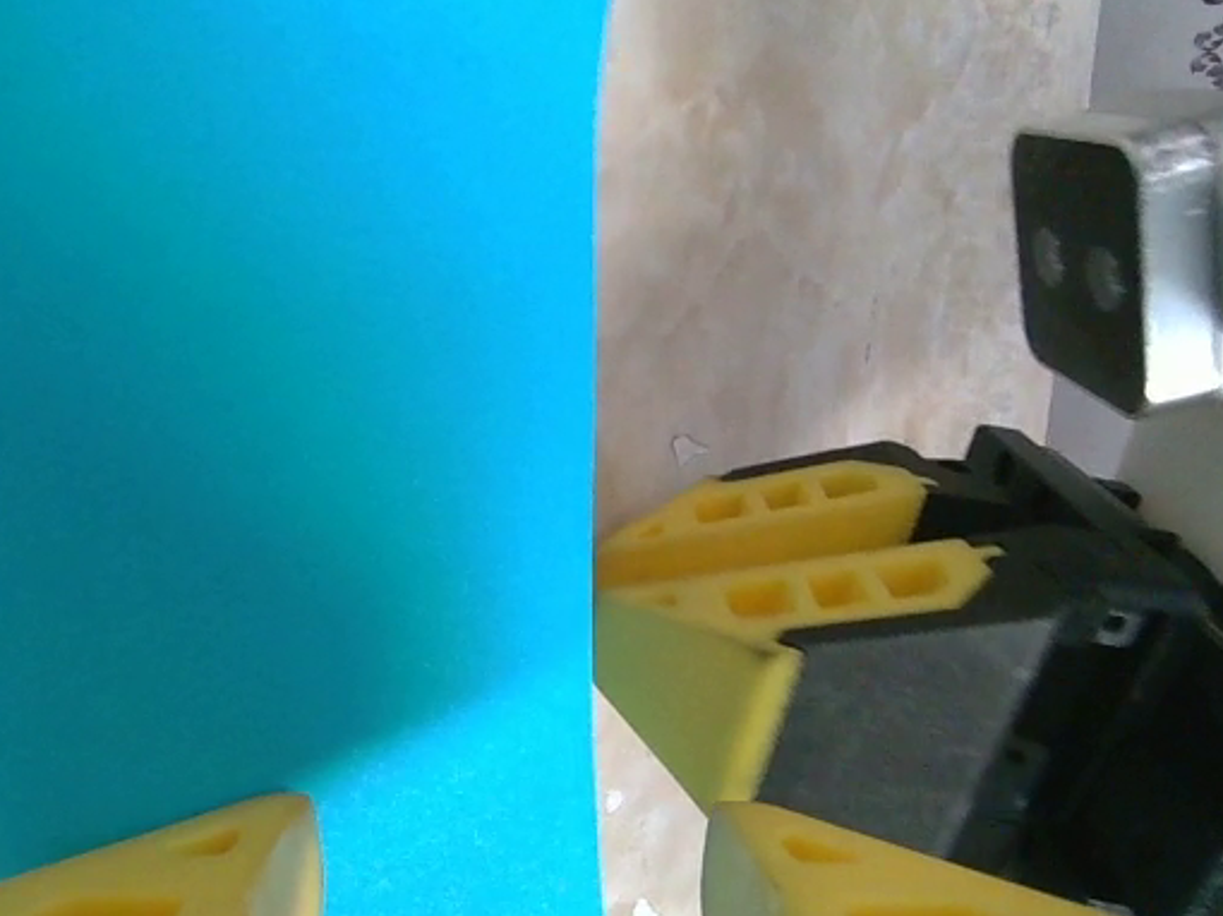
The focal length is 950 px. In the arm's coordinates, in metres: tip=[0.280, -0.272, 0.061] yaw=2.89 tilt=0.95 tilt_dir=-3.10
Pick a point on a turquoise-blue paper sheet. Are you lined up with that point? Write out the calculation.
Turquoise-blue paper sheet: pixel (202, 212)
Spot straight below the gripper: (232, 725)
Offset right in the image ≈ -0.005 m
Offset up in the image ≈ 0.062 m
Image right, in the arm's axes = (cos(yaw), sin(yaw)) = (cos(2.89), sin(2.89)) = (-0.969, 0.249)
Image up, in the arm's axes = (-sin(yaw), cos(yaw)) = (-0.249, -0.969)
Move = offset right × image right + offset up × image up = -0.005 × (-0.969, 0.249) + 0.062 × (-0.249, -0.969) = (-0.011, -0.061) m
Goal = tip + move = (0.280, -0.272) + (-0.011, -0.061) = (0.269, -0.333) m
Distance to move = √((-0.011)² + (-0.061)²) = 0.062 m
Lined up (within 0.02 m)? 0.062 ≥ 0.02, so no
